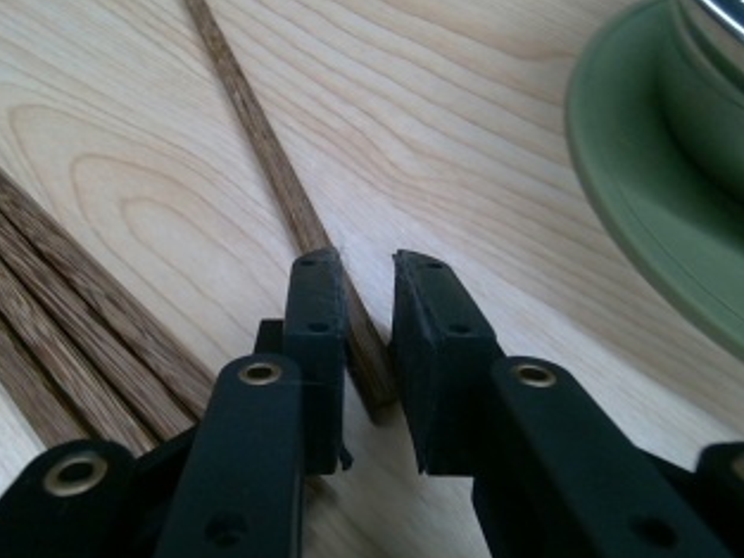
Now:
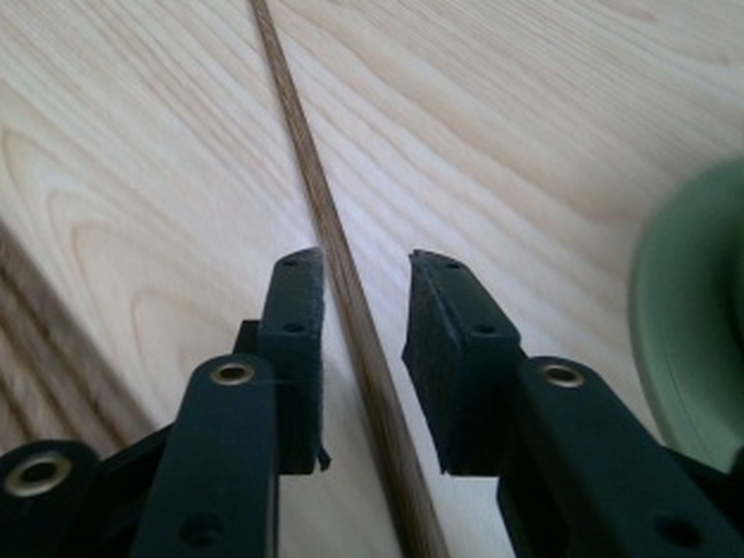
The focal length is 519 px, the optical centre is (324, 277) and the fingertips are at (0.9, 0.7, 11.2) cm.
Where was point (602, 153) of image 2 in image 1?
[528, 4]
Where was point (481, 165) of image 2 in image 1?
[412, 26]
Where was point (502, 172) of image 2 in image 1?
[433, 29]
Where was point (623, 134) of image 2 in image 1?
out of view
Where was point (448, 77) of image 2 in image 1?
out of view
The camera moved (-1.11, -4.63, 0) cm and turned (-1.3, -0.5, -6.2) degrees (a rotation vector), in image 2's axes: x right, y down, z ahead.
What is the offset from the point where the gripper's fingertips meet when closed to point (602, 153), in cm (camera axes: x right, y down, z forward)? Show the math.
In image 1: (528, 4)
Lens distortion: small
With the camera's turn undone = (528, 4) rotated by (1.3, 0.5, 6.2) degrees = (565, 12)
Disparity in y = 12 - 153 = -141 px
Pixels from centre = 12 - 277 = -265 px
Depth = (focal length · move down - pixels from centre · move ahead) / disparity = (519 · (-4.63) - (-265) · 0) / (-141) = (-2402.97 - 0) / (-141) = -2402.97 / (-141) = 17.0 cm
Right of the camera = (x - centre x) · depth / focal length = (602 - 324) · 17.0 / 519 = 9.1 cm
Down from the camera = (y - centre y) · depth / focal length = (153 - 277) · 17.0 / 519 = -4.1 cm
From the fingertips = (right, down, depth) - fingertips = (9.1, -4.1, 17.0) - (0.9, 0.7, 11.2) = (8.2, -4.8, 5.8) cm
Between the fingers? no
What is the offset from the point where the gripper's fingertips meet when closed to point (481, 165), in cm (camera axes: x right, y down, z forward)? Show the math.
In image 1: (412, 26)
Lens distortion: small
With the camera's turn undone = (412, 26) rotated by (1.3, 0.5, 6.2) degrees = (445, 22)
Disparity in y = 22 - 165 = -143 px
Pixels from centre = 22 - 277 = -255 px
Depth = (focal length · move down - pixels from centre · move ahead) / disparity = (519 · (-4.63) - (-255) · 0) / (-143) = (-2402.97 - 0) / (-143) = -2402.97 / (-143) = 16.8 cm
Right of the camera = (x - centre x) · depth / focal length = (481 - 324) · 16.8 / 519 = 5.1 cm
Down from the camera = (y - centre y) · depth / focal length = (165 - 277) · 16.8 / 519 = -3.6 cm
From the fingertips = (right, down, depth) - fingertips = (5.1, -3.6, 16.8) - (0.9, 0.7, 11.2) = (4.2, -4.3, 5.6) cm
Between the fingers? no
